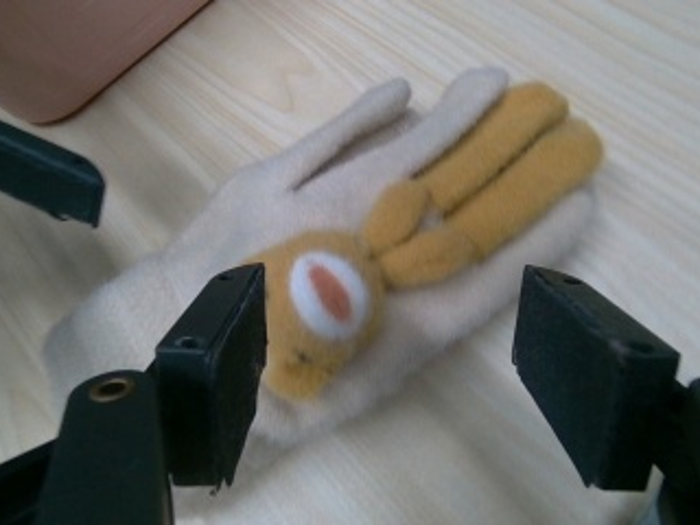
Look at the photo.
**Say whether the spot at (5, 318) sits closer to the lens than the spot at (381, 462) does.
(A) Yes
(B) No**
B

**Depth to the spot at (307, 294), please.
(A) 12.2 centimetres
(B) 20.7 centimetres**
A

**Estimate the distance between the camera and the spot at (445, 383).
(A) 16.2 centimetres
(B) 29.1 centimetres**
A

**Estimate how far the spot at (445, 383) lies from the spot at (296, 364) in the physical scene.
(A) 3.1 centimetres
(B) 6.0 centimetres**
B

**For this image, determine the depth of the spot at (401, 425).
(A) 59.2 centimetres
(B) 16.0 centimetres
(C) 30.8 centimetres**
B

